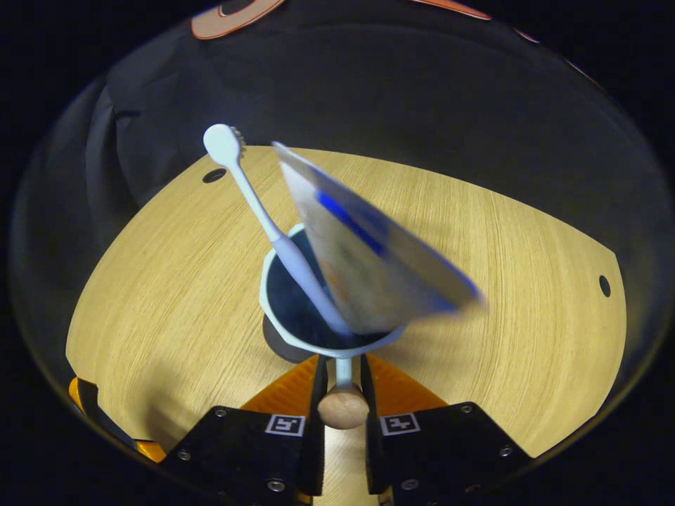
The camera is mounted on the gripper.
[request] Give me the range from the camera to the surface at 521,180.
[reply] 28.3cm
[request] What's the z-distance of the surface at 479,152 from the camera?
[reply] 28.7cm
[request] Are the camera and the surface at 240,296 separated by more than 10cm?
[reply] Yes
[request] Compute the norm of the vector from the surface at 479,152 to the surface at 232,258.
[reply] 41.0cm
